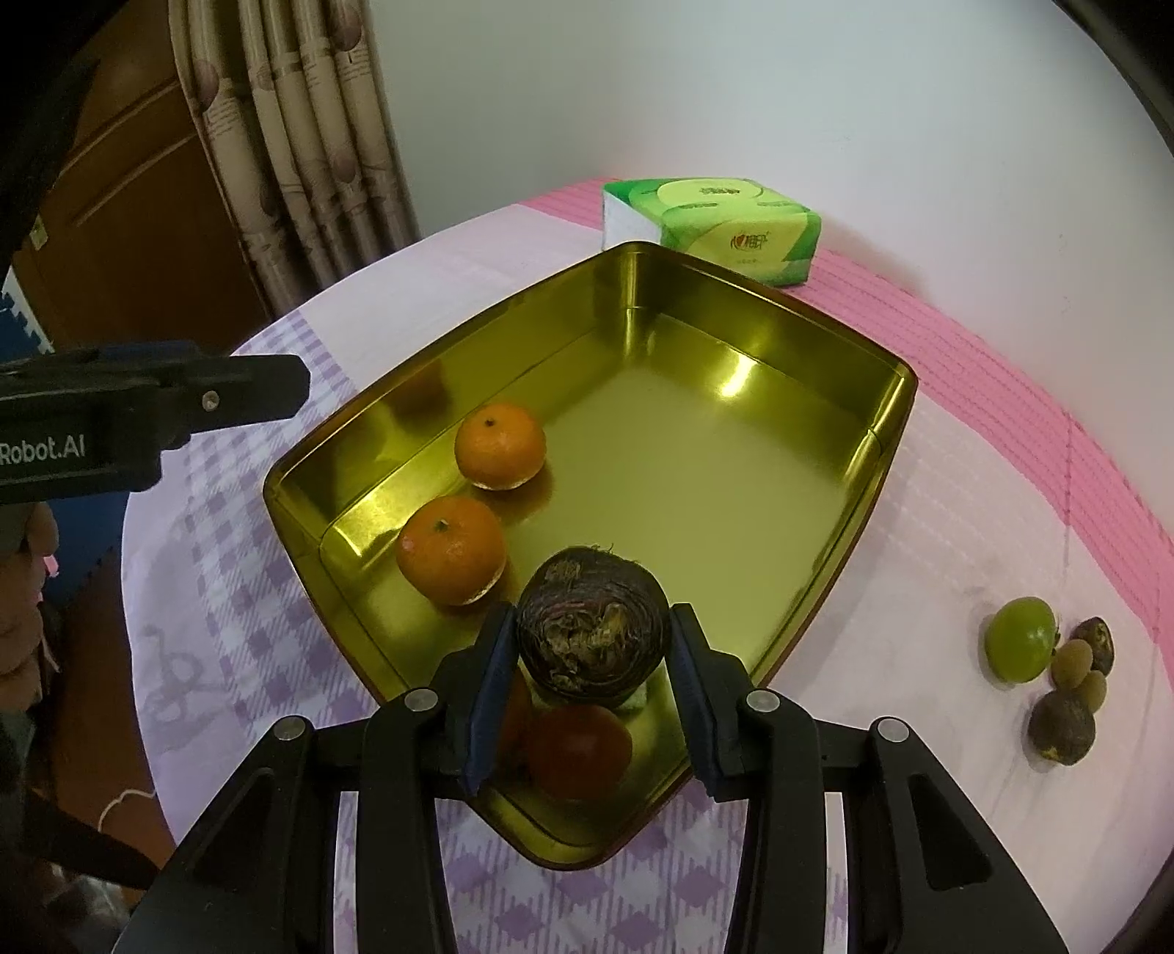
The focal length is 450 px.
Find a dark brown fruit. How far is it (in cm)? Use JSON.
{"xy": [593, 614], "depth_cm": 10.3}
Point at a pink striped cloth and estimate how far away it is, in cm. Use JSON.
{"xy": [960, 369], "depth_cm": 23.8}
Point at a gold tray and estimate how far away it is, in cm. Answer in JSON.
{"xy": [723, 428], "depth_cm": 20.7}
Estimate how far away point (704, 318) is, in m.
0.240
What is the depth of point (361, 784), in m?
0.053
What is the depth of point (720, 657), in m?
0.091
